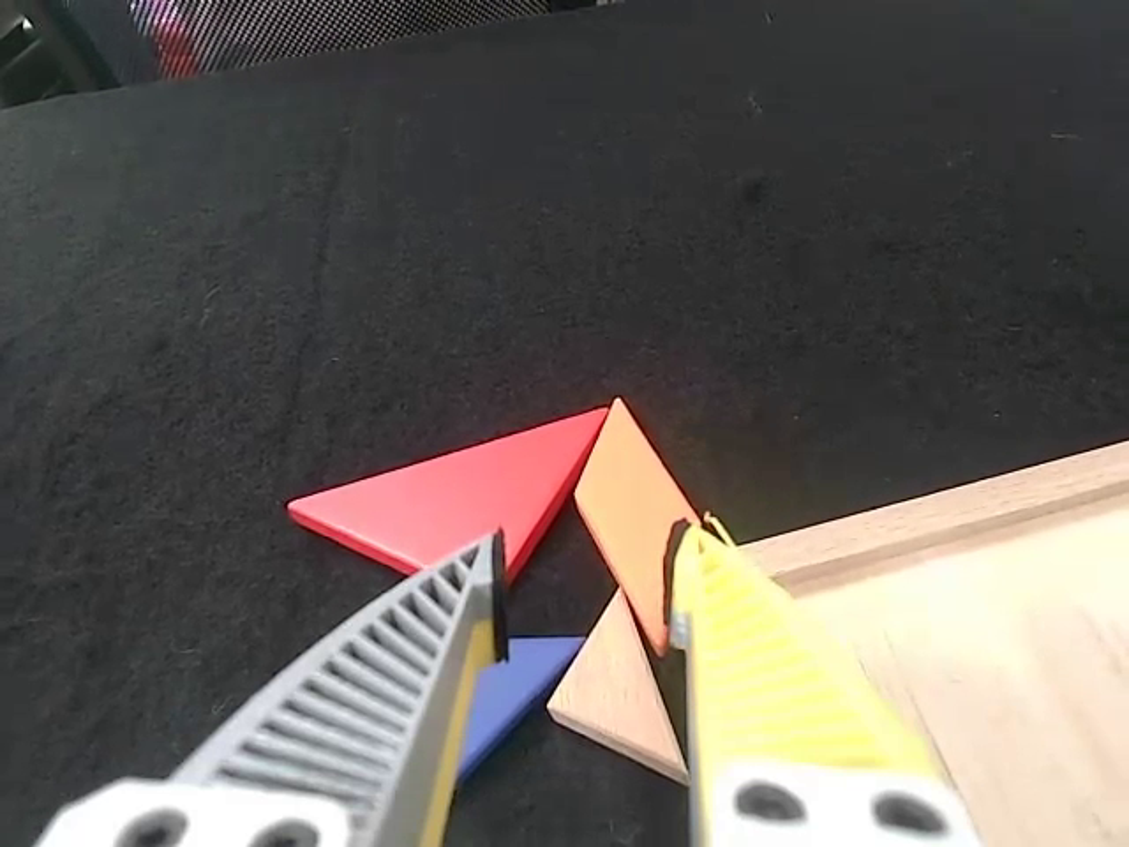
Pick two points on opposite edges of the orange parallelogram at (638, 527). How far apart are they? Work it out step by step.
Real size ≈ 2.5 cm
Endpoints: (599, 548), (686, 502)
Size in pixels = sqrt((686 - 599)^2 + (548 - 502)^2) = 98 px
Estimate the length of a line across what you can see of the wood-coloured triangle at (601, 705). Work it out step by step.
Real size ≈ 2.4 cm
Endpoints: (556, 722), (657, 686)
Size in pixels = sqrt((657 - 556)^2 + (722 - 686)^2) = 107 px
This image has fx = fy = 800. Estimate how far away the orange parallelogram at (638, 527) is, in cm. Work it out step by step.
Distance from the camera = focal length * real size / size in pixels = 800 * 2.5 / 98 = 20.4 cm
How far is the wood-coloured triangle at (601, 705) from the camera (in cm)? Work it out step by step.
Distance from the camera = focal length * real size / size in pixels = 800 * 2.4 / 107 = 17.9 cm
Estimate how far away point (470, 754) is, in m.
0.17
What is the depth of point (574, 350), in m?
0.25
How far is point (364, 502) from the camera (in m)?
0.21
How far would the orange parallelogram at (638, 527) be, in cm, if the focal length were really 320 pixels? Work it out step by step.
Distance from the camera = focal length * real size / size in pixels = 320 * 2.5 / 98 = 8.2 cm
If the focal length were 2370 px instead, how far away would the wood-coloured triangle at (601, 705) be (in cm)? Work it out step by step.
Distance from the camera = focal length * real size / size in pixels = 2370 * 2.4 / 107 = 53.2 cm
